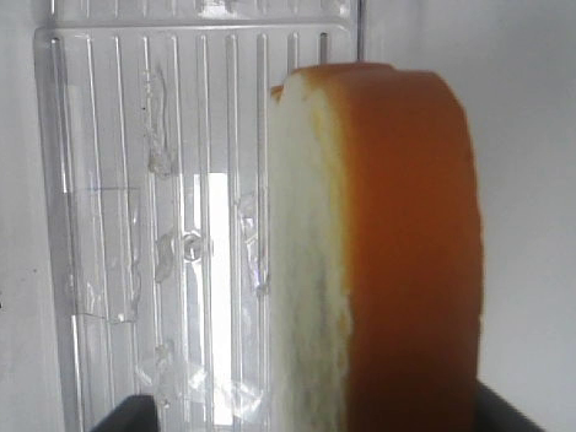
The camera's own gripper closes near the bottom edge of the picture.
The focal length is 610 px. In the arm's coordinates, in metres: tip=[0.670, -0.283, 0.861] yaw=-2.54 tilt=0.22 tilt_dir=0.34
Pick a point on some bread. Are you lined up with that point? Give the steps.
Bread: pixel (377, 242)
Spot straight below the gripper: (348, 262)
Error right in the image ≈ 0.015 m
Error up in the image ≈ 0.043 m
Image right, in the arm's axes = (cos(yaw), sin(yaw)) = (cos(-2.54), sin(-2.54)) = (-0.824, -0.566)
Image up, in the arm's axes = (-sin(yaw), cos(yaw)) = (0.566, -0.824)
Move = error right × image right + error up × image up = 0.015 × (-0.824, -0.566) + 0.043 × (0.566, -0.824) = (0.012, -0.044) m
New position = tip + move = (0.670, -0.283) + (0.012, -0.044) = (0.682, -0.327) m
Distance to move = √(0.012² + (-0.044)²) = 0.046 m
Lined up (within 0.02 m)? 0.046 ≥ 0.02, so no
